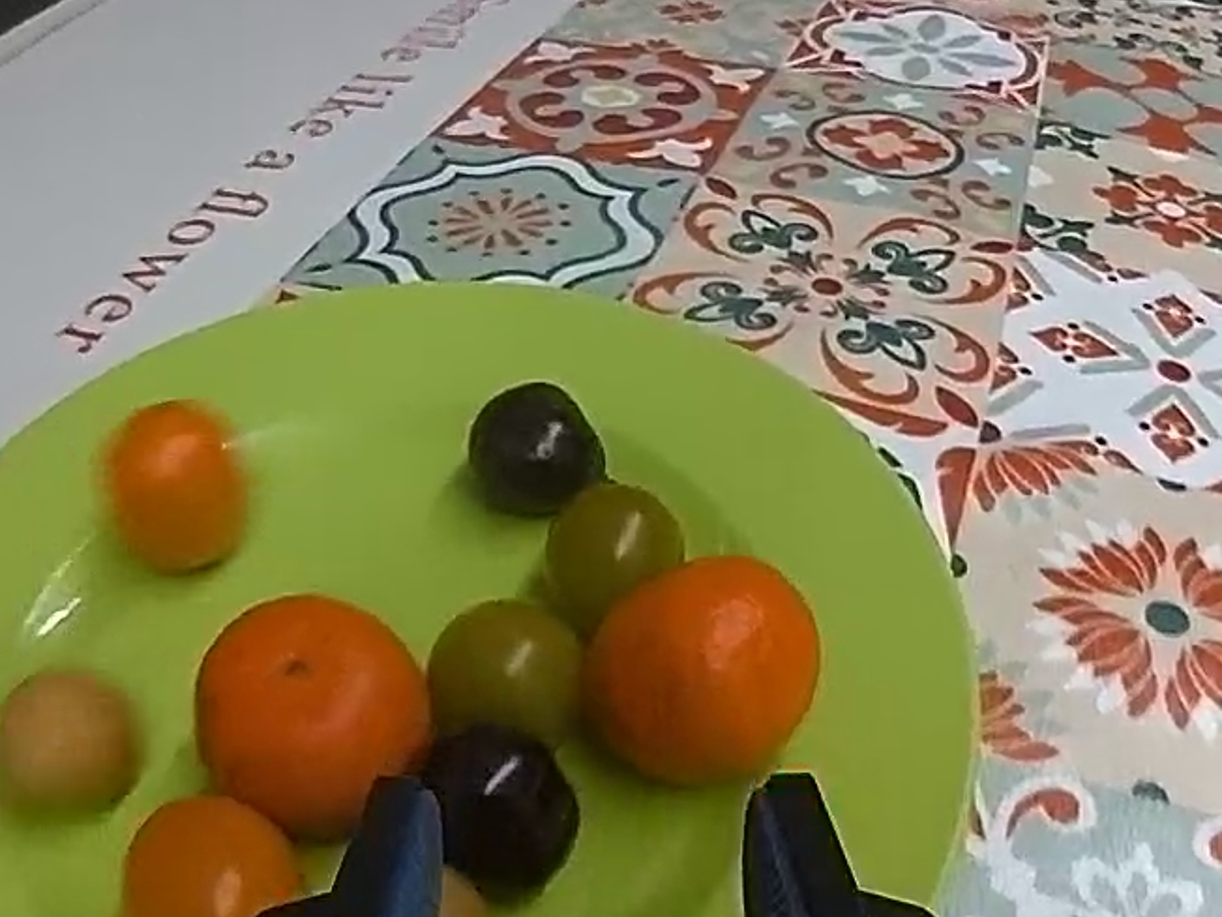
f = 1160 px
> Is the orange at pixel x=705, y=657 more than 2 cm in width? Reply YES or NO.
YES
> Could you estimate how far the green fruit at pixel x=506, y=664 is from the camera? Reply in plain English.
Somewhere near 19.3 cm.
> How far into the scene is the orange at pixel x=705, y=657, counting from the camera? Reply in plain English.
17.9 cm or so.
